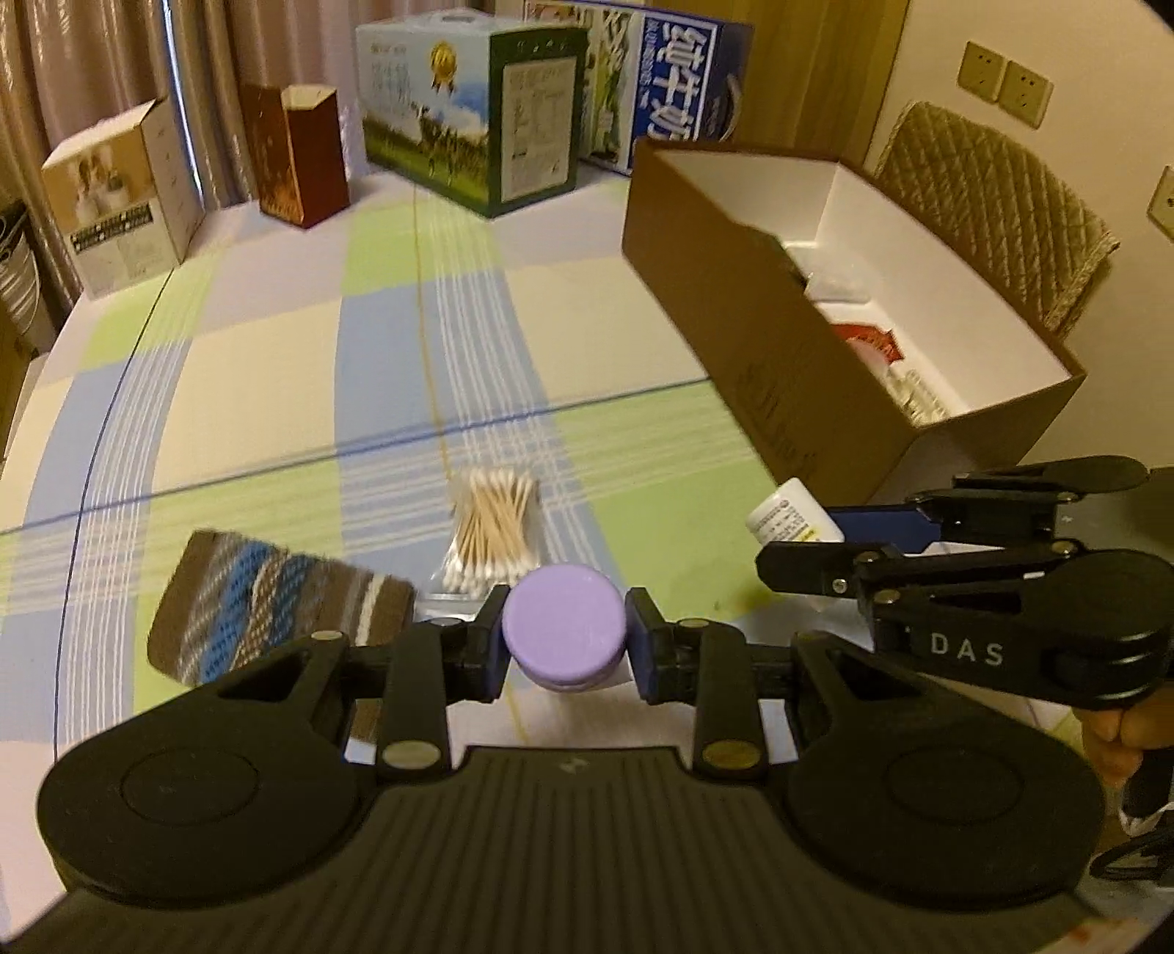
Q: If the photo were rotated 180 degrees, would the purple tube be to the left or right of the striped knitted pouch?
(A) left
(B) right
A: (A) left
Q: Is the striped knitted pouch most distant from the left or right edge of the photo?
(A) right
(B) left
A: (A) right
